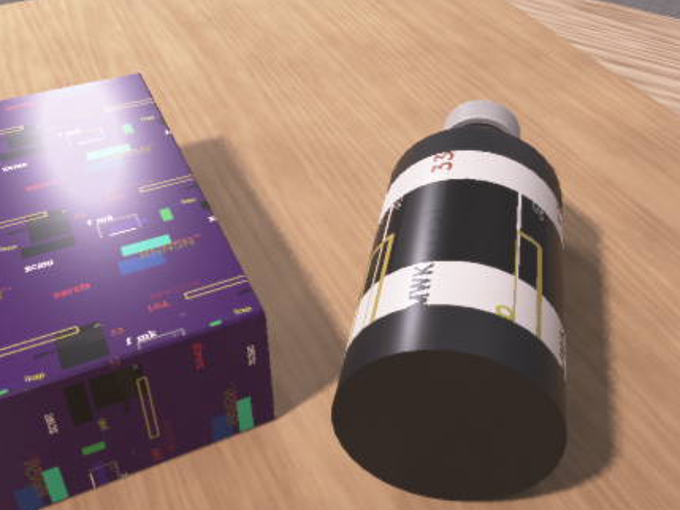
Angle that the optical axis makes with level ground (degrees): 42
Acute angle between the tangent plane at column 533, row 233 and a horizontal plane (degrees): 38
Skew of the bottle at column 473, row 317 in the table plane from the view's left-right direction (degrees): 79
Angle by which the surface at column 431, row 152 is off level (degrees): 30
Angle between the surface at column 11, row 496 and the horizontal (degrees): 90
